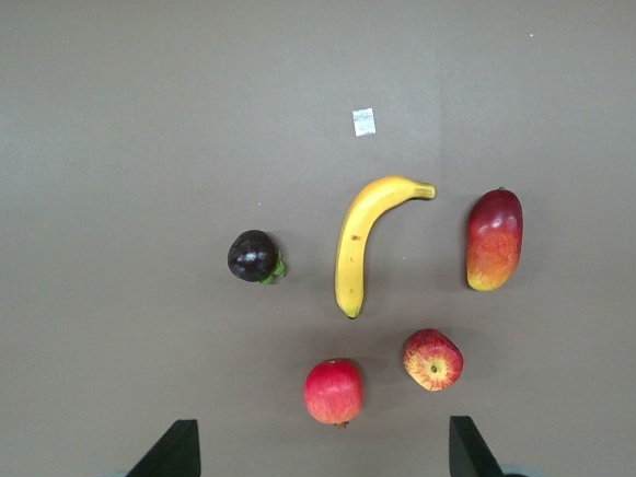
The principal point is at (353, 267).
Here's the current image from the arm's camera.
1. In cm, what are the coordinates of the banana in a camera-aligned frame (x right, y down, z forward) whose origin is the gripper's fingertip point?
(5.3, -15.1, 32.9)
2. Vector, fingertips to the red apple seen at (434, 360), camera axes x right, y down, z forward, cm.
(10.5, 4.8, 33.7)
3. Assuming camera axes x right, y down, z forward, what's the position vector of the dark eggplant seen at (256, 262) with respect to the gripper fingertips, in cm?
(-10.2, -6.8, 32.8)
